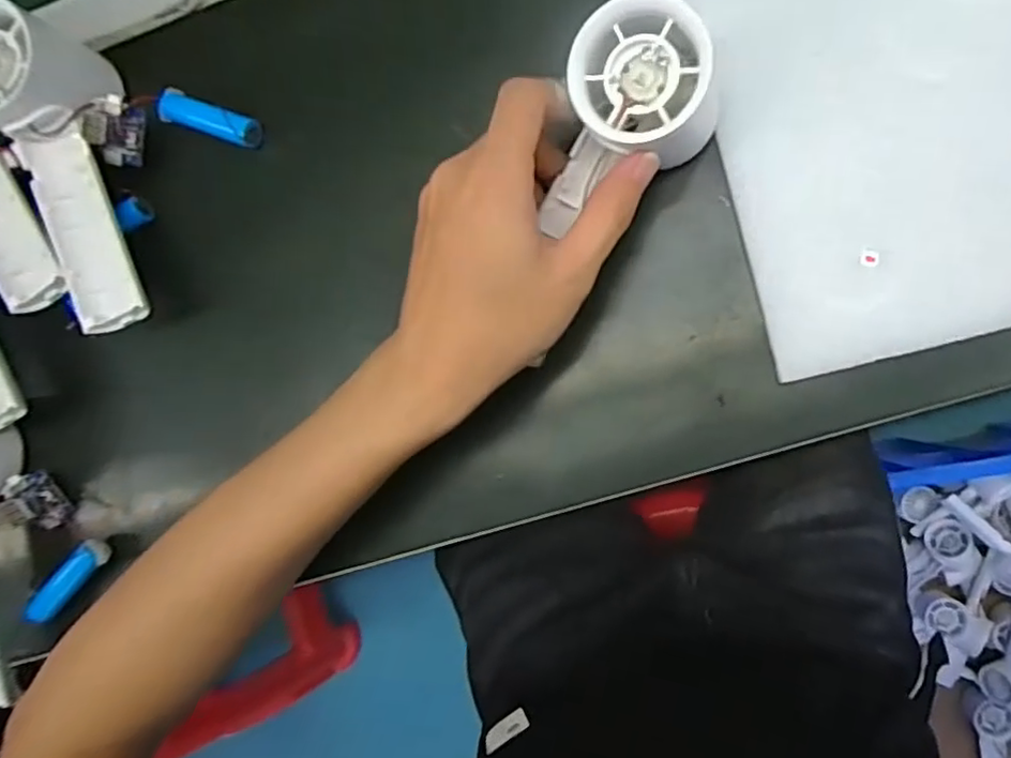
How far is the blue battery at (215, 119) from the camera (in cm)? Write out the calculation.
Edge pixels: (156, 101), (262, 136)
Physical span ≈ 5.7 cm
Span in the image = √((262 - 156)² + (136 - 101)²) = 112 px
Focal length ≈ 670 px
Depth = focal length · physical span / span in the image = 670 · 5.7 / 112 = 34.1 cm
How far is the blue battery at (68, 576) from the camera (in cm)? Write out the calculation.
Edge pixels: (104, 541), (28, 621)
Physical span ≈ 5.8 cm
Span in the image = √((104 - 28)² + (621 - 541)²) = 110 px
Depth = focal length · physical span / span in the image = 670 · 5.8 / 110 = 35.3 cm
